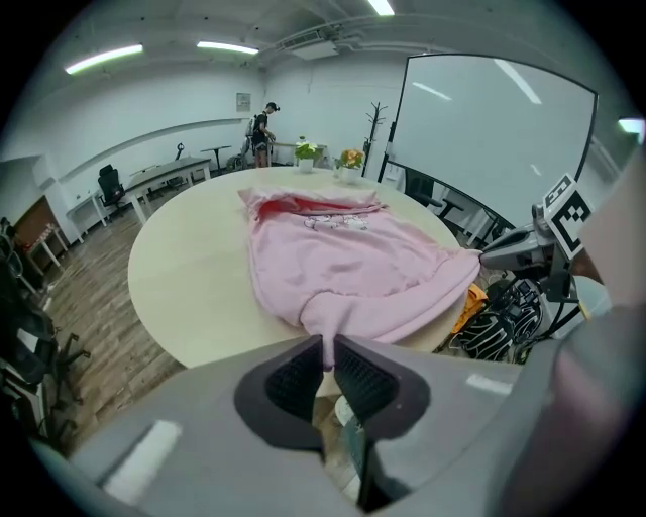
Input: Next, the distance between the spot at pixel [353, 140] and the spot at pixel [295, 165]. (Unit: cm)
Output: Just about 131.0cm.
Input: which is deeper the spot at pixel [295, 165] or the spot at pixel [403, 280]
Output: The spot at pixel [295, 165] lies farther out.
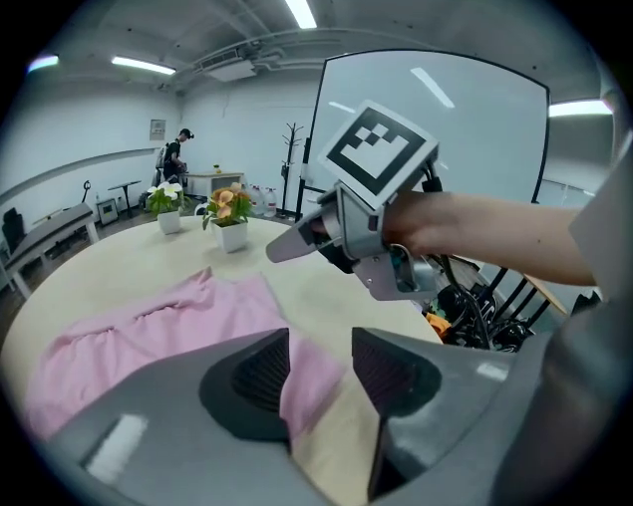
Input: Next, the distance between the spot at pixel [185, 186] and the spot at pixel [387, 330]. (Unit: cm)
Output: Just about 510.0cm.
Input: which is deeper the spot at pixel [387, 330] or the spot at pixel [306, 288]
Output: The spot at pixel [306, 288] lies farther out.
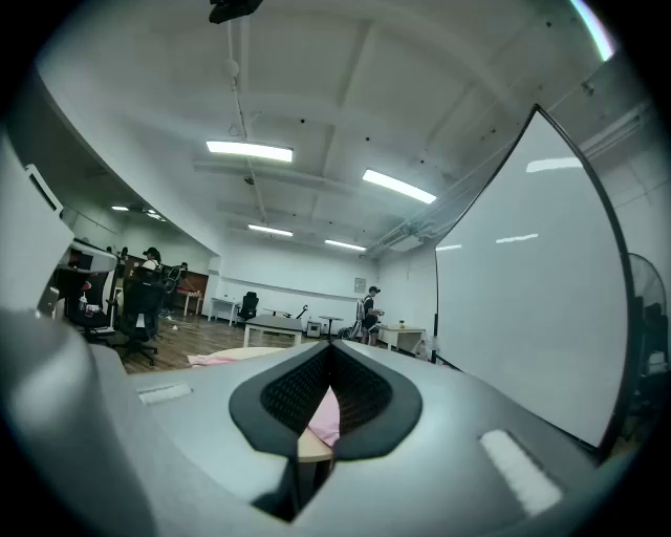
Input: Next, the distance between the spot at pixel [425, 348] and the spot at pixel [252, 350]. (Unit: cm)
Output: Just about 338.7cm.
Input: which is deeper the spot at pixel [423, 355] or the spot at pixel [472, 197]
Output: The spot at pixel [423, 355] lies farther out.
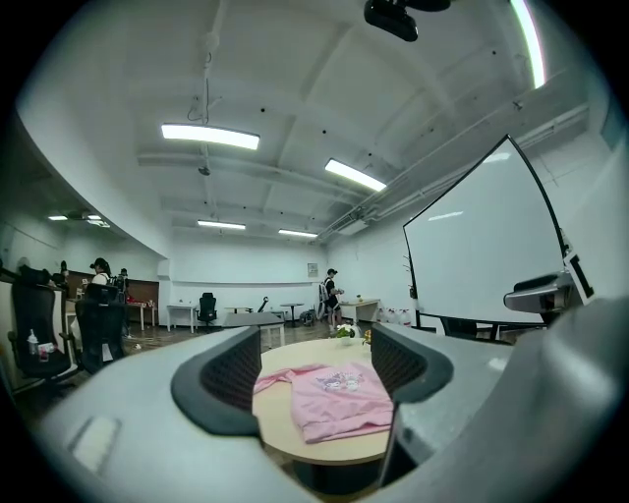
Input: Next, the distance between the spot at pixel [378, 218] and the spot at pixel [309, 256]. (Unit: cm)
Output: Just about 315.7cm.
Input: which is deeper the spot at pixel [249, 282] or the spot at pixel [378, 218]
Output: The spot at pixel [249, 282] lies farther out.
